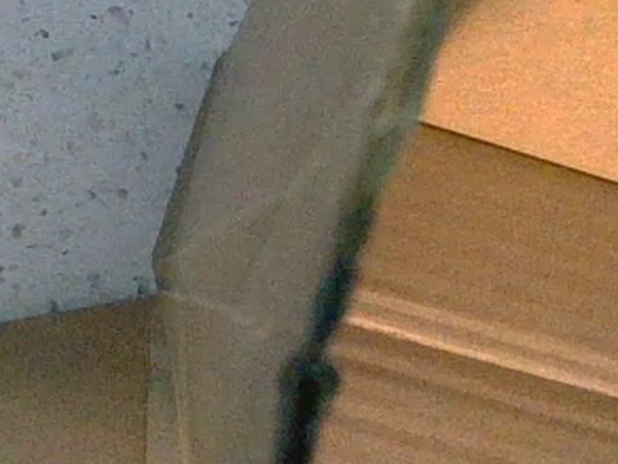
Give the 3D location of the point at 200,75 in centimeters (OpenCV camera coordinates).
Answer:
(-2.5, -3.6, 18.7)

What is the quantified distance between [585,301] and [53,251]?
12.3cm

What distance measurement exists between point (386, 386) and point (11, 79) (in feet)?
0.355

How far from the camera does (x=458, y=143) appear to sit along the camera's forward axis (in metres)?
0.194

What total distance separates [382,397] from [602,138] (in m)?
0.073

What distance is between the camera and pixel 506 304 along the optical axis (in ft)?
0.644

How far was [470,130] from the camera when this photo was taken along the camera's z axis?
19.3 cm

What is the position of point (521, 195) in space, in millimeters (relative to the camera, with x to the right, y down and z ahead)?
(49, -8, 198)

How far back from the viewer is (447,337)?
0.632ft

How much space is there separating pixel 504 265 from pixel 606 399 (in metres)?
0.040

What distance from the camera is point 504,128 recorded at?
188 millimetres

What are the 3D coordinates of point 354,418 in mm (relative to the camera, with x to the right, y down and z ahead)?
(10, 42, 187)

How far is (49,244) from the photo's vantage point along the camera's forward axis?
0.574ft

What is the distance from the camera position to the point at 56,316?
6.81 inches

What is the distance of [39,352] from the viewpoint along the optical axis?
0.170 m

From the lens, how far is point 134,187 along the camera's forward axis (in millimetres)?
180

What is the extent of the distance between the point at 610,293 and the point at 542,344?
2.1 cm
